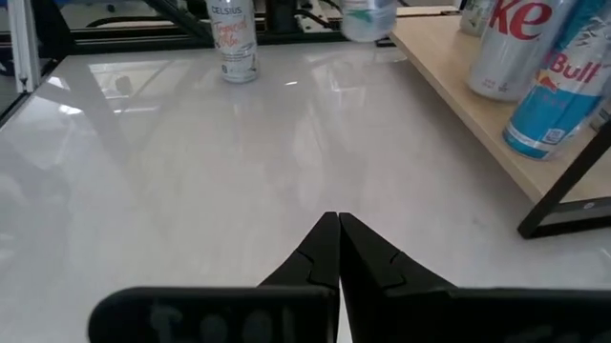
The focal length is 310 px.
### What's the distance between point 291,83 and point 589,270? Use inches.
I'd say 15.0 inches.

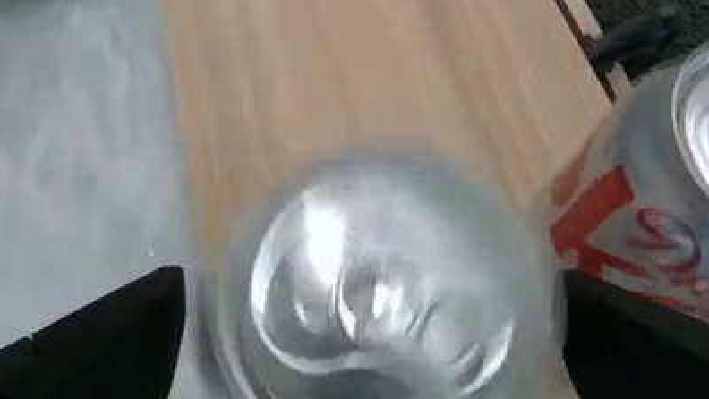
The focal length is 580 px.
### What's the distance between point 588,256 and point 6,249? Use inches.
I'd say 10.3 inches.

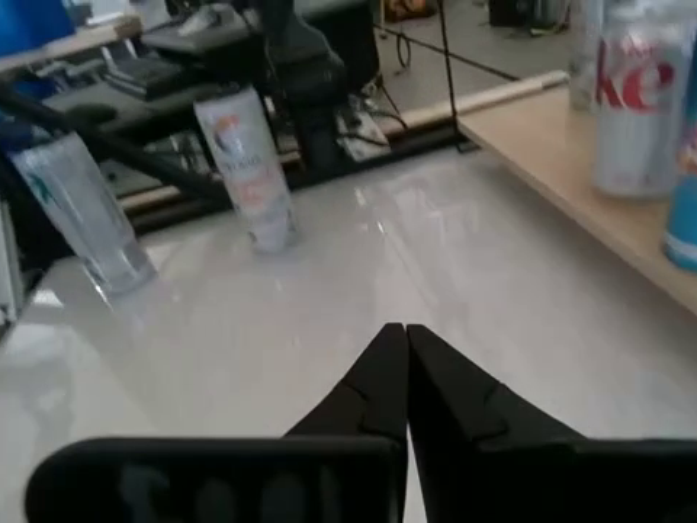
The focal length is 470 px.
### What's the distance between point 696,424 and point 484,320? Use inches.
I'd say 5.4 inches.

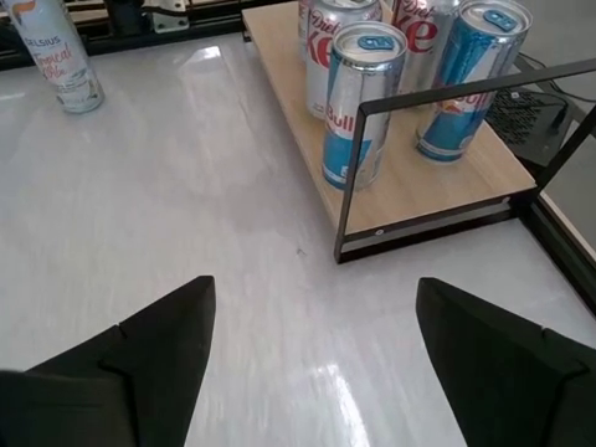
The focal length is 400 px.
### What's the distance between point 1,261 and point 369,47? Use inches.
I'd say 15.2 inches.

